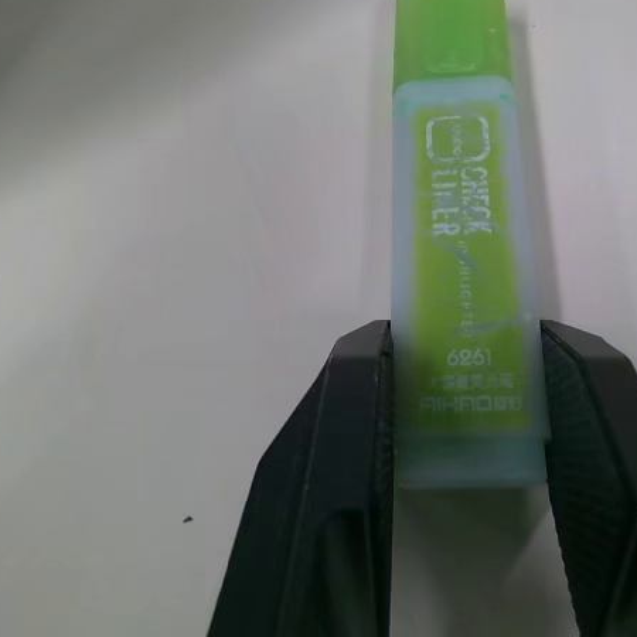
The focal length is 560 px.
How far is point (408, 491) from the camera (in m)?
0.091
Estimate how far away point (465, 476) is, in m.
0.081
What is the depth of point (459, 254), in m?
0.091
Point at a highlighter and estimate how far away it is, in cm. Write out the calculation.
Location: (462, 241)
Edge pixels: (392, 229), (522, 225)
Span in the image = sqrt((522 - 392)^2 + (229 - 225)^2) = 130 px
True span: about 2.2 cm
Distance from the camera = focal length * true span / span in the image = 560 * 2.2 / 130 = 9.5 cm
